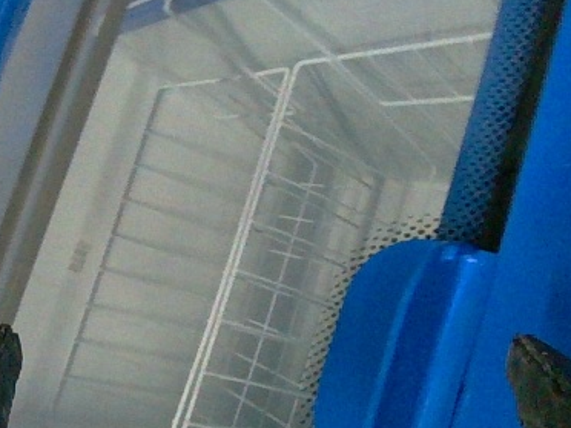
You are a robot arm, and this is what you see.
Q: camera to the blue lid handle at [401, 384] distance pls
Measure in cm. Just the number.
A: 16.7
Q: Is the spot at pixel [482, 197] further away from the camera than the spot at pixel [461, 414]?
A: yes
Q: Which is further into the scene, the spot at pixel [570, 186] or the spot at pixel [154, 54]?
A: spot at pixel [154, 54]
